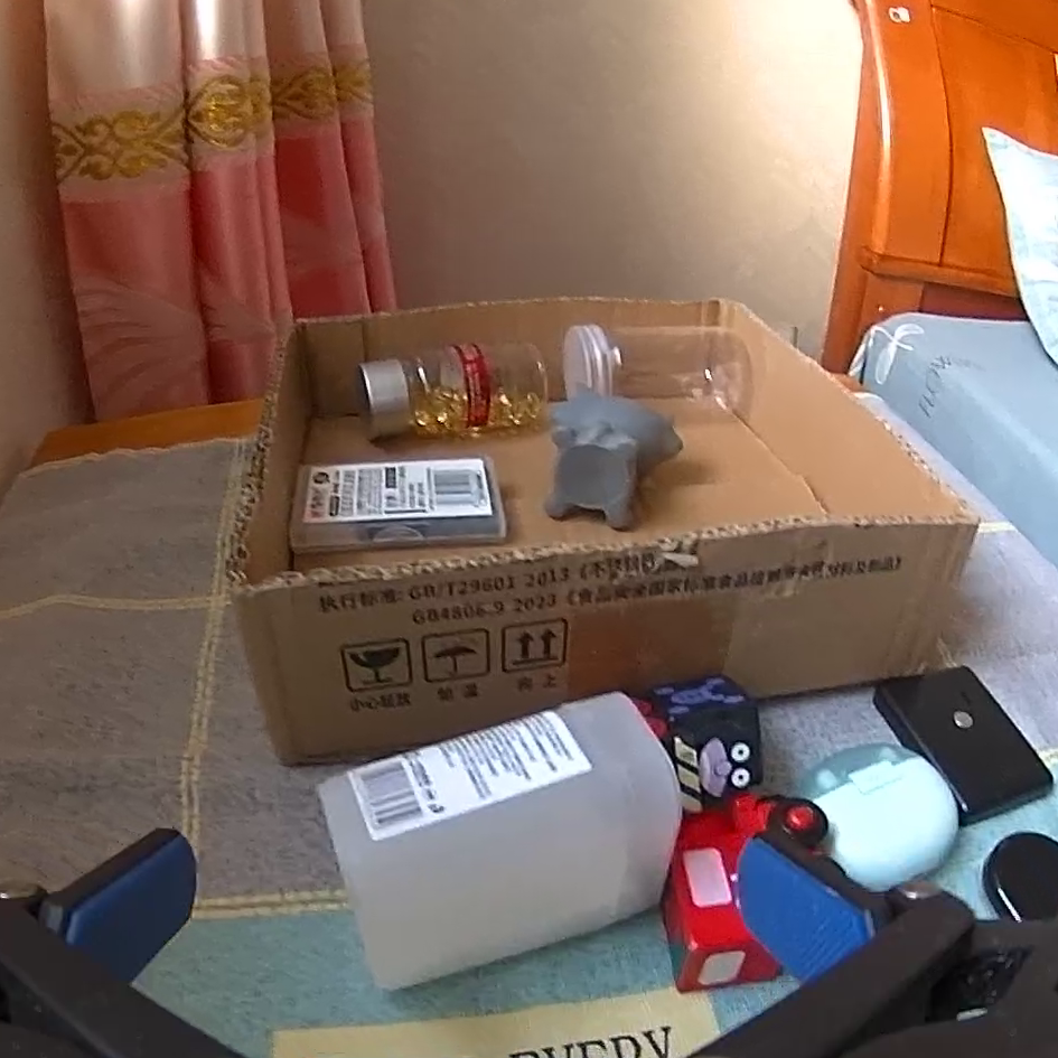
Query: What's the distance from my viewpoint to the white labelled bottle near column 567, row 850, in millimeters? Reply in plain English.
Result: From the lens, the white labelled bottle near column 567, row 850 is about 192 millimeters away.
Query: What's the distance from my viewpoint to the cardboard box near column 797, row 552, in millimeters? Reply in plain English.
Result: From the lens, the cardboard box near column 797, row 552 is about 245 millimeters away.
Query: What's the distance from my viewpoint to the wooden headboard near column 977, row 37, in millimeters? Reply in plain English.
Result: From the lens, the wooden headboard near column 977, row 37 is about 776 millimeters away.
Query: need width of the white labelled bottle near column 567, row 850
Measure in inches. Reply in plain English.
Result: Width-wise, the white labelled bottle near column 567, row 850 comes in at 3.2 inches.
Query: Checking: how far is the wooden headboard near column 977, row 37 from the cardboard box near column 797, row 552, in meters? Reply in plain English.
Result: The distance separating the wooden headboard near column 977, row 37 and the cardboard box near column 797, row 552 is roughly 1.157 meters.
